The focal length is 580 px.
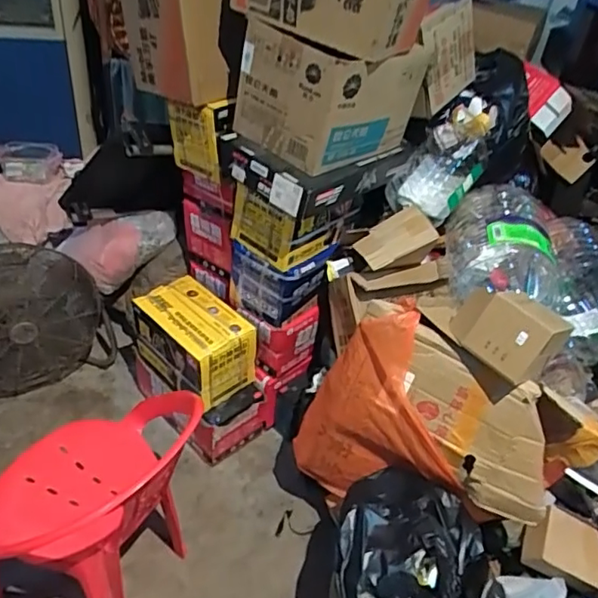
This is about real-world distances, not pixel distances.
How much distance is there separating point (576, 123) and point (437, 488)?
4.861 ft

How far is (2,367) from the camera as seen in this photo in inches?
71.25

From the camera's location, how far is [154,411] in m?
1.386

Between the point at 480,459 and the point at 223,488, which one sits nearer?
the point at 480,459

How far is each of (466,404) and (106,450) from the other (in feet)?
2.738

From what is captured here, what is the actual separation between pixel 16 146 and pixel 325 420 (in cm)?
138.6

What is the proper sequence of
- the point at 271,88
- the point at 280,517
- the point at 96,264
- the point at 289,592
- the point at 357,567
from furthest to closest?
the point at 96,264, the point at 280,517, the point at 289,592, the point at 271,88, the point at 357,567

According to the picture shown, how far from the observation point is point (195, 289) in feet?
5.648

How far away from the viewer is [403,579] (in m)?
1.072

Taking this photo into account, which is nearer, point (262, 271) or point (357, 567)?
point (357, 567)

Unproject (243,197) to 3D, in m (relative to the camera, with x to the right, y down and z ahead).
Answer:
(-0.139, -0.255, 1.450)

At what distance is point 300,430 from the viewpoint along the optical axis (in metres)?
1.448

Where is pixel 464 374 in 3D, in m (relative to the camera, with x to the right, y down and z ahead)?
(0.331, 0.150, 1.141)

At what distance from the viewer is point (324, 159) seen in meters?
1.299

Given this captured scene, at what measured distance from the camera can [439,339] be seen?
1166mm

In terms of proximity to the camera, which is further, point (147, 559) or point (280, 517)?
point (280, 517)

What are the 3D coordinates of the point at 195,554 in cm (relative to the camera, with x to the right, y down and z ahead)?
(-27.0, 67.1, 150.8)

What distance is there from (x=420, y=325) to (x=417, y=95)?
2.187 ft

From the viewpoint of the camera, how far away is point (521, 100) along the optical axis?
1673mm

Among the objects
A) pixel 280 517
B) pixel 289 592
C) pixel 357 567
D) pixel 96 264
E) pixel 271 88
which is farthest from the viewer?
pixel 96 264

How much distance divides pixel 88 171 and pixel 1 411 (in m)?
0.791

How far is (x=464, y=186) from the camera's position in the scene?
4.945ft

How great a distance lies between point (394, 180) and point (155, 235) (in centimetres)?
77.4
